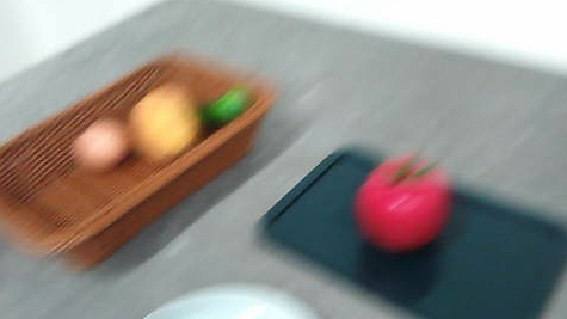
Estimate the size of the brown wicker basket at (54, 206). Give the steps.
Actual size ~ 30.0 cm
Edge pixels: (3, 231), (258, 81)
Size in the image = sqrt((258 - 3)**2 + (231 - 81)**2) = 296 px
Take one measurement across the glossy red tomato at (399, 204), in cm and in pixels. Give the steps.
Actual size ~ 7.9 cm
Edge pixels: (359, 189), (445, 222)
Size in the image = sqrt((445 - 359)**2 + (222 - 189)**2) = 92 px
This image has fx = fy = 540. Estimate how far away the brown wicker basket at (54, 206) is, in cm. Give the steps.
Distance = focal length * actual size / size in the image = 540 * 30.0 / 296 = 54.7 cm
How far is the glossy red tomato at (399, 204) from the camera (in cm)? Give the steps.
Distance = focal length * actual size / size in the image = 540 * 7.9 / 92 = 46.4 cm
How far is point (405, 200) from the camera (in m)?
0.45
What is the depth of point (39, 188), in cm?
59.2
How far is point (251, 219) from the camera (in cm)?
54.5
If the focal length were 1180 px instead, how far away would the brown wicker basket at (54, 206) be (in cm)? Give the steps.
Distance = focal length * actual size / size in the image = 1180 * 30.0 / 296 = 119.6 cm
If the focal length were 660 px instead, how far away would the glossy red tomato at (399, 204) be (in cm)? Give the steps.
Distance = focal length * actual size / size in the image = 660 * 7.9 / 92 = 56.7 cm
